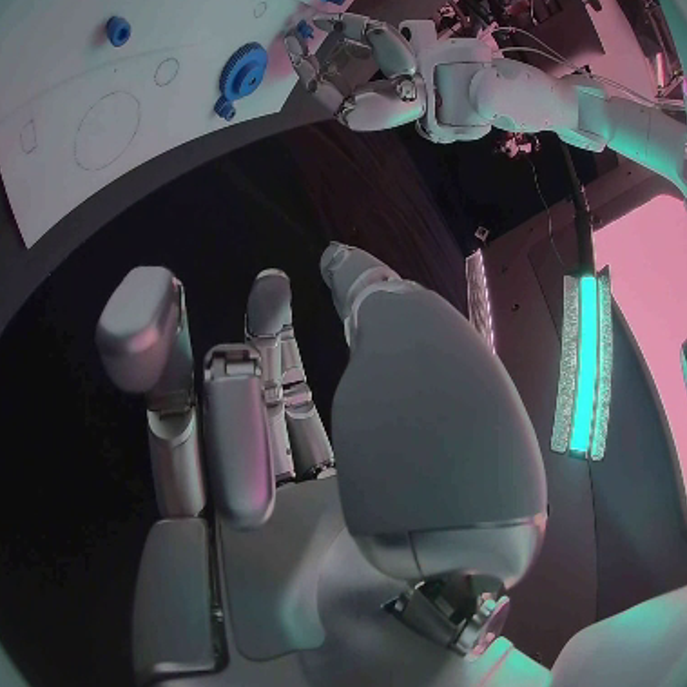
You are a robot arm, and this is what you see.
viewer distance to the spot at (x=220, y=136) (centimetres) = 27
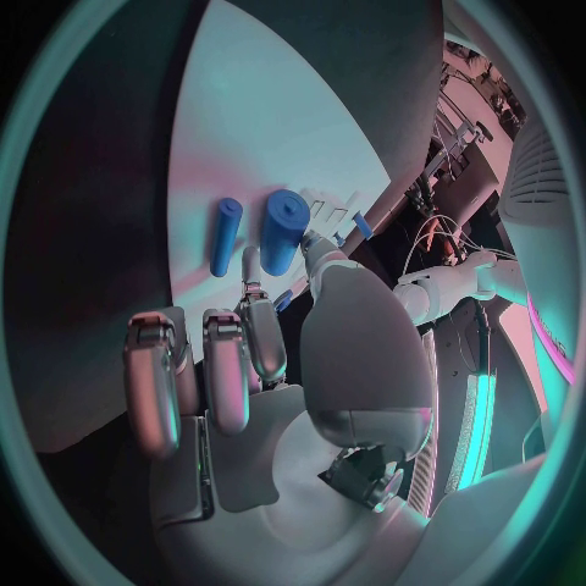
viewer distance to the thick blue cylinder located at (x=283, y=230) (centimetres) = 11
